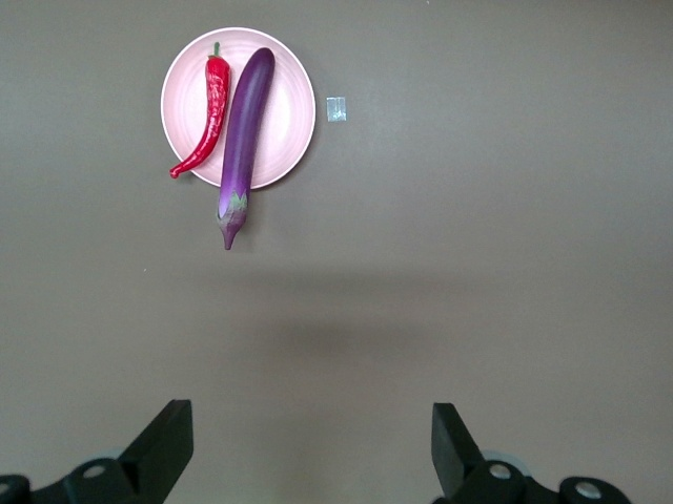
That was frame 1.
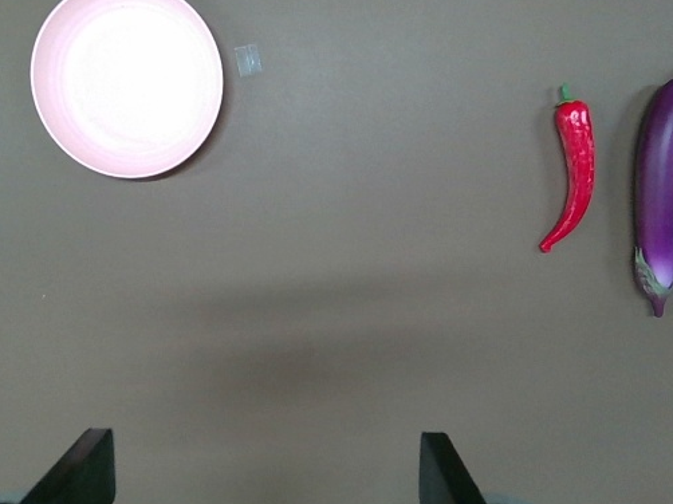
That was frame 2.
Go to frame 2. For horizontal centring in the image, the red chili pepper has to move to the left.
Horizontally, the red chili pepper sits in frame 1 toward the left.
